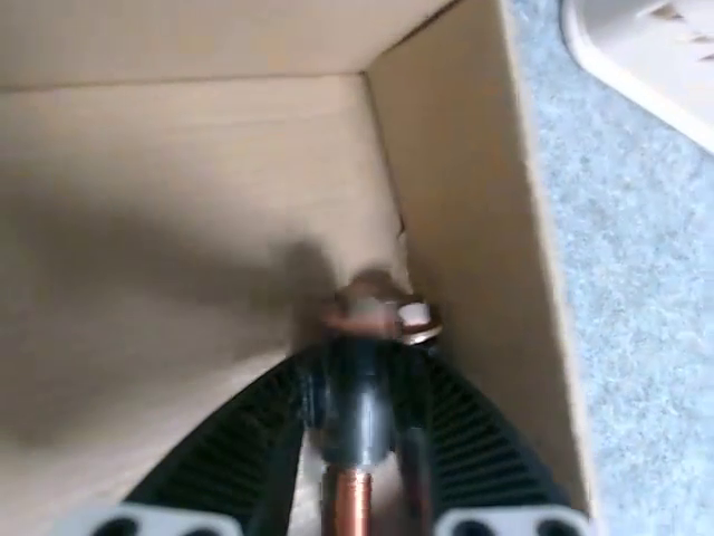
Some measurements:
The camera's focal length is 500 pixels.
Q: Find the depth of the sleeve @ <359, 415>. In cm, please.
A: About 11.6 cm
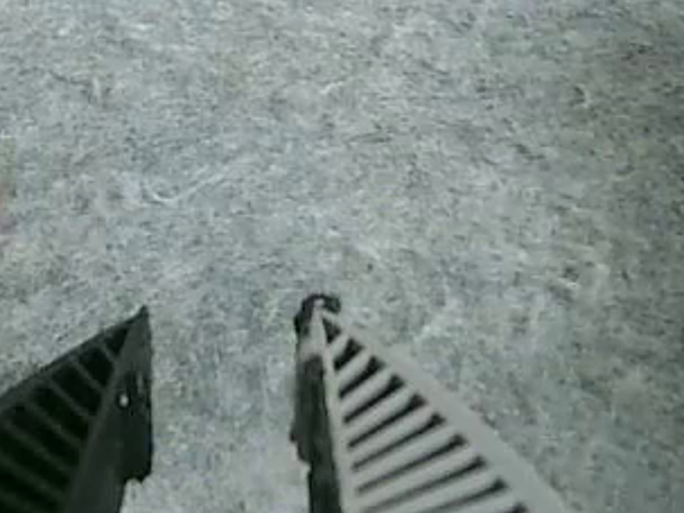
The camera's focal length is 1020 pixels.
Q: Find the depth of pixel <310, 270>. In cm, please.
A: About 23.6 cm
